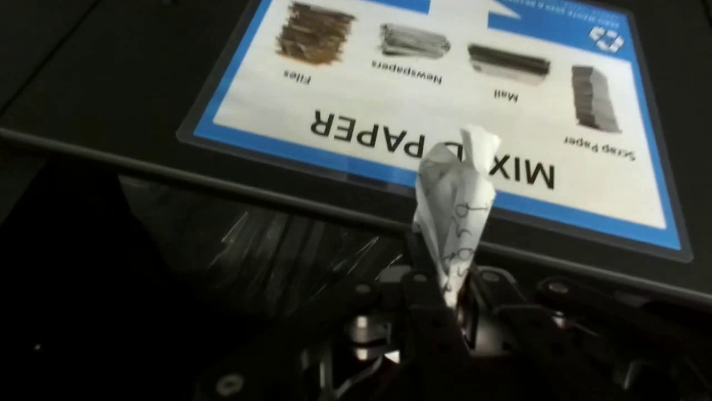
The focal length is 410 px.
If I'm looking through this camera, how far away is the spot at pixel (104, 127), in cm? 22.1 centimeters or so.
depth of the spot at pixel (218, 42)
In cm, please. Depth: 26.1 centimeters.
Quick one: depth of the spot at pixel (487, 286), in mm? Depth: 121 millimeters.
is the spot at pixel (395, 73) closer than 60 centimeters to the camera yes
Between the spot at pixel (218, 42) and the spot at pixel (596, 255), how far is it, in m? The distance is about 0.258 meters.
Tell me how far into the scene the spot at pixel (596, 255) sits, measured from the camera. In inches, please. It's about 8.7 inches away.
